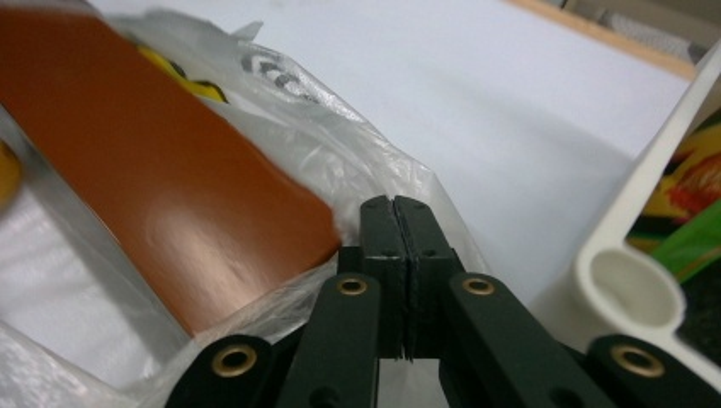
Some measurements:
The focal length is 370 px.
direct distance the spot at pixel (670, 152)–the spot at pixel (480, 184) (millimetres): 100
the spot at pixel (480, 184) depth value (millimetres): 190
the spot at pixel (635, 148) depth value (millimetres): 222
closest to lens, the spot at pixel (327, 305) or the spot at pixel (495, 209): spot at pixel (327, 305)
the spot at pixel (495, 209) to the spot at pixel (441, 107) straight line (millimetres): 81
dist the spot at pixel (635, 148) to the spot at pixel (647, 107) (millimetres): 55
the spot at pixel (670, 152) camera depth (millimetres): 92
